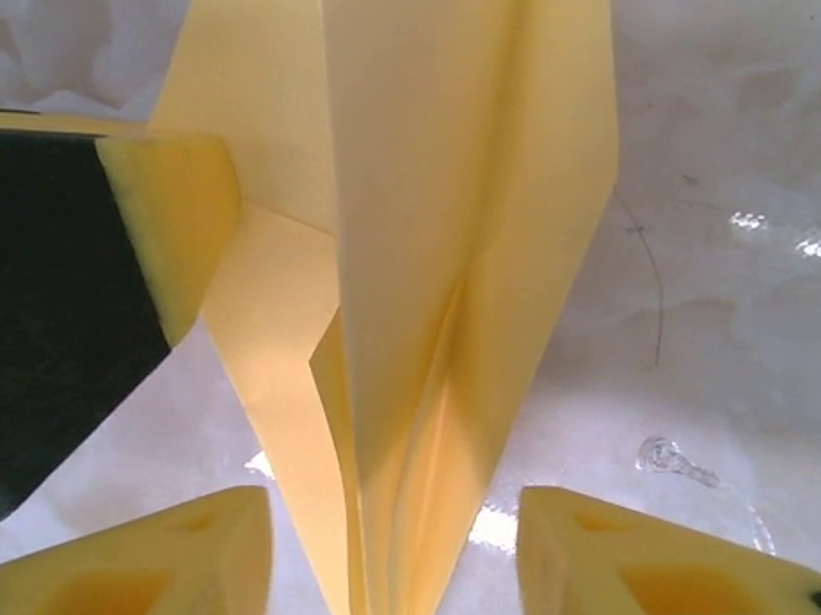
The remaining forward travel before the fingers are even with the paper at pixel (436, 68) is 65 millimeters.
